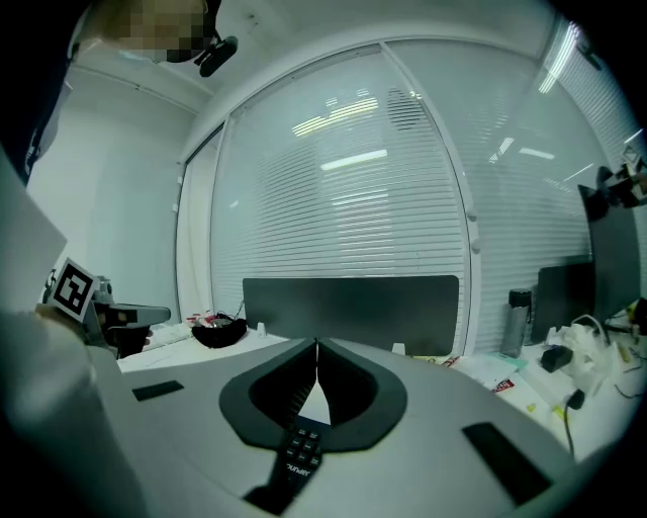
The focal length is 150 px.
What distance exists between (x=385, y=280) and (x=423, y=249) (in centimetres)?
14.4

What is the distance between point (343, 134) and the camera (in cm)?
49.7

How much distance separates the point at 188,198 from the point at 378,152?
1.815m

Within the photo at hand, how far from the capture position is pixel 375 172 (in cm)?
44.8

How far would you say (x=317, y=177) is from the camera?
53.7 centimetres

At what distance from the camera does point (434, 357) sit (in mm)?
336

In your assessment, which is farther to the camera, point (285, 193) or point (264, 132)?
point (264, 132)

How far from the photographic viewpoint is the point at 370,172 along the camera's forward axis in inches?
17.89

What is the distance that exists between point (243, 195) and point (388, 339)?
0.895 m

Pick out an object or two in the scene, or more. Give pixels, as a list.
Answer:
- keyboard (295,454)

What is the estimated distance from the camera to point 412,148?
392mm

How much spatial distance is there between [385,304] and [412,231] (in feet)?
0.740

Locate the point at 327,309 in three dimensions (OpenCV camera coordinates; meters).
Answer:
(0.018, 0.150, 0.476)

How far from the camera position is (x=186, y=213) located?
1.252 m

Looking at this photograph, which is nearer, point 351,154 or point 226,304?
point 351,154

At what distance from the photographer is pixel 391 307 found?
0.395 metres

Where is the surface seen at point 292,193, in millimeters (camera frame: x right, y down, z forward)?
(-116, -279, 583)

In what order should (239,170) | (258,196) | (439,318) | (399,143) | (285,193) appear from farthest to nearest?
(239,170) → (258,196) → (285,193) → (399,143) → (439,318)
